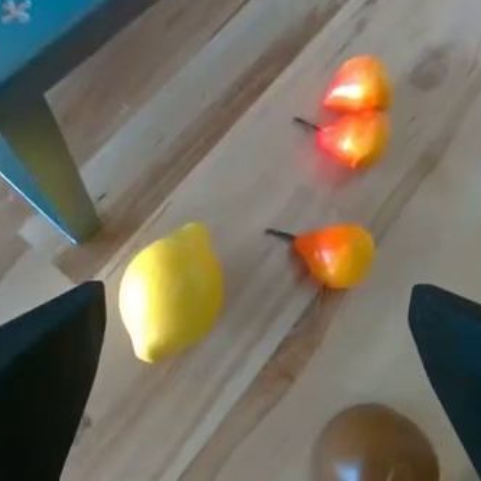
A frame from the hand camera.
Q1. If every pixel's x is replaced by image width minus x, does the orange-yellow pear-shaped toy fruit at [335, 249] then sit to the right or left of the yellow lemon-shaped fruit at [172, 278]?
A1. Left

Q2. Which object has less sideways clearance from the picture's right border, the yellow lemon-shaped fruit at [172, 278] or the brown fruit at [374, 447]?
A2. The brown fruit

Q3. If I flick the brown fruit at [374, 447] sideways toward whichever left-or-right border of the image is farthest, does it go left or right?
A3. Left

Q4. If a printer prints this photo starting from its top edge, which of the orange-yellow pear-shaped toy fruit at [335, 249] or the brown fruit at [374, 447] gets printed first?
A4. The orange-yellow pear-shaped toy fruit

Q5. Which side should I shove the orange-yellow pear-shaped toy fruit at [335, 249] from, right or left, so it slides out of the frame across the closer side edge?
A5. Left

